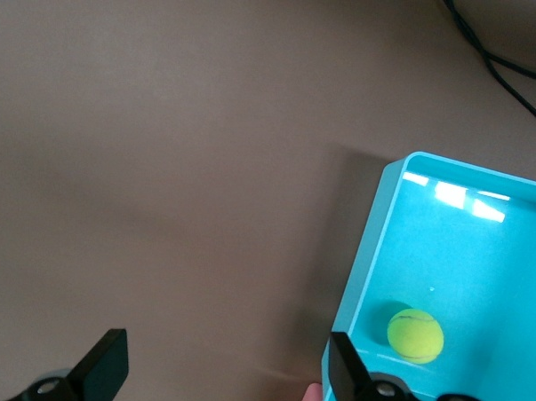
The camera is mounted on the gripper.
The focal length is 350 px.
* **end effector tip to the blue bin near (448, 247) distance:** 40cm.
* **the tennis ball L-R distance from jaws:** 21cm to the right.
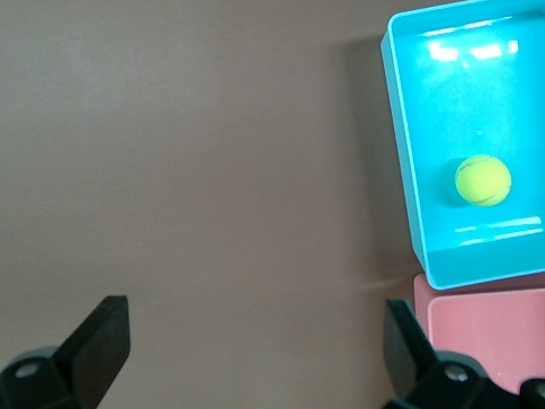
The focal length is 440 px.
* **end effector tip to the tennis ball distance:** 44cm.
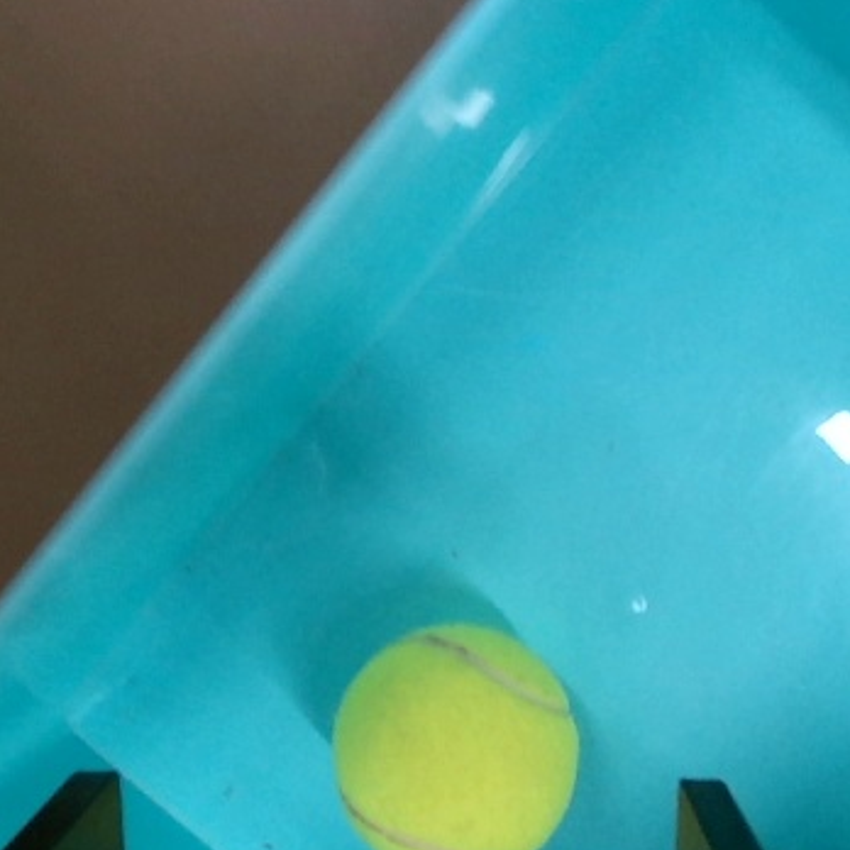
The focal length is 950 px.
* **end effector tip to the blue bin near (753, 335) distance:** 16cm.
